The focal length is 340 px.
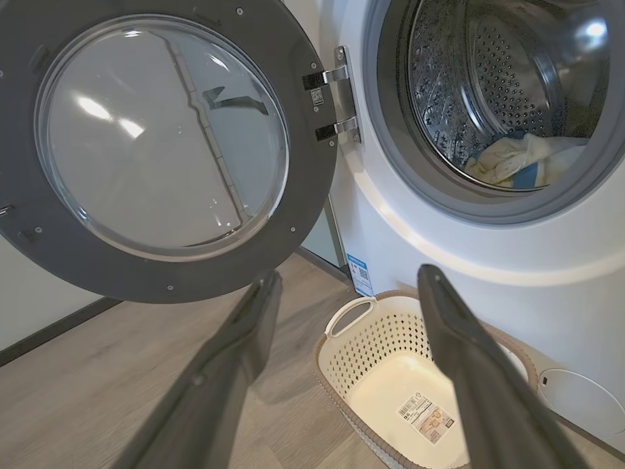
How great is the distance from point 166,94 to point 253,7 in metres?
0.143

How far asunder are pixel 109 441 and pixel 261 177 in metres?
0.601

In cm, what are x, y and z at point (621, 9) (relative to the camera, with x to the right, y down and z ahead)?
(22.0, -16.2, 20.2)

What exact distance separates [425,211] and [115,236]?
41.6cm

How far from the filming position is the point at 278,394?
2.103 ft

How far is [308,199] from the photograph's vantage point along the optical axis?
0.519 m

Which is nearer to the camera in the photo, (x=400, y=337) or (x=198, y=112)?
(x=198, y=112)

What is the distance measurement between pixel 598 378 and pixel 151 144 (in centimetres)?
61.0

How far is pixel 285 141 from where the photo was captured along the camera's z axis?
0.464 m

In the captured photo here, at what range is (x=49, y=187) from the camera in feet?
1.294

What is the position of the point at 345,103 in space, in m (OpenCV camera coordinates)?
(0.049, -0.193, 0.487)

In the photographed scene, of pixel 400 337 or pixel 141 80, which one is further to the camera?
pixel 400 337

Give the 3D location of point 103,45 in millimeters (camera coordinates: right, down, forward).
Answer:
(-218, -198, 361)

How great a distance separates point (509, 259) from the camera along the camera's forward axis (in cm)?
39.2

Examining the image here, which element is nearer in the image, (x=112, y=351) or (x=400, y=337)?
(x=400, y=337)

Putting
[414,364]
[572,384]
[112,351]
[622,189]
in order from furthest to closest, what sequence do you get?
1. [112,351]
2. [414,364]
3. [572,384]
4. [622,189]

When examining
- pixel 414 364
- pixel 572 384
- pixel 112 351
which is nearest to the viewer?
pixel 572 384

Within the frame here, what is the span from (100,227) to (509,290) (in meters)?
0.517

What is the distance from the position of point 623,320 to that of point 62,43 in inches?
24.80

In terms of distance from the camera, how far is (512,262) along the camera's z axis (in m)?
0.390

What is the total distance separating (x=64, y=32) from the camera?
0.341 metres

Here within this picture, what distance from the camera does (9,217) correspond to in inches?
15.47

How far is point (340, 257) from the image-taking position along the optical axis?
2.540 ft
